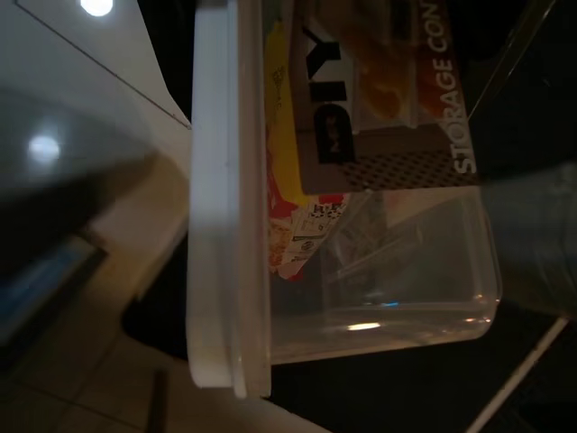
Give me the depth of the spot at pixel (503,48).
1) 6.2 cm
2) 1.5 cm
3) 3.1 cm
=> 1
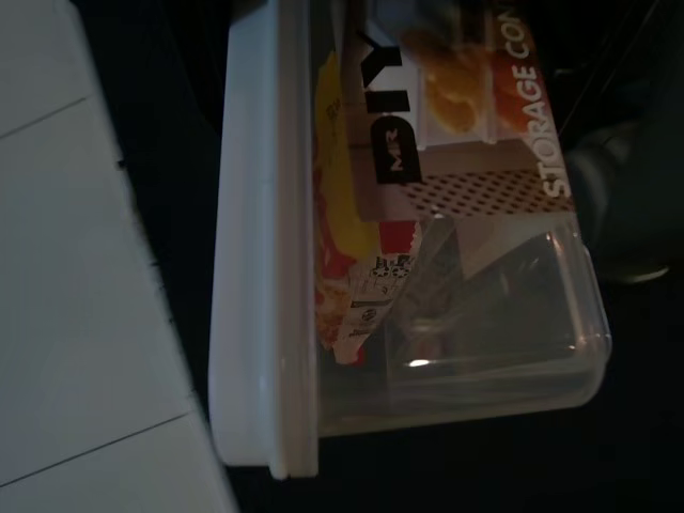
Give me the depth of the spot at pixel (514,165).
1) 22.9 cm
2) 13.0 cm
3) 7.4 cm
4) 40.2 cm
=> 3
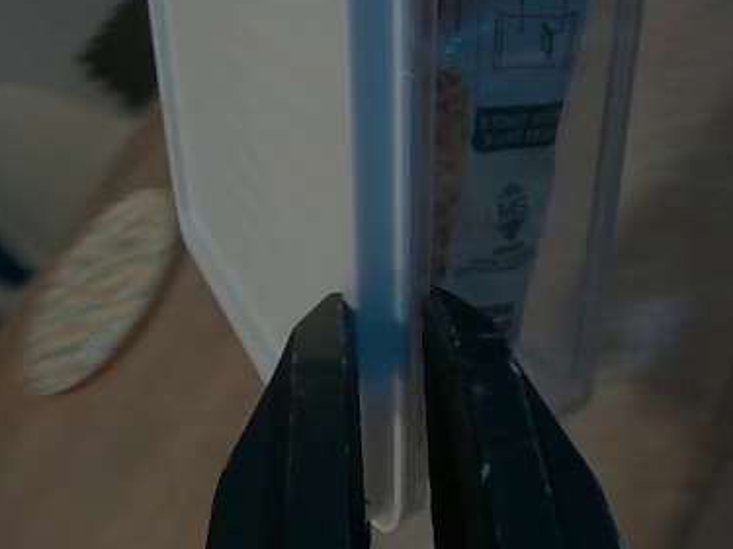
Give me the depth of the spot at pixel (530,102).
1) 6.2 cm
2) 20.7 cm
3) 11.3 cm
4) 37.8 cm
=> 3
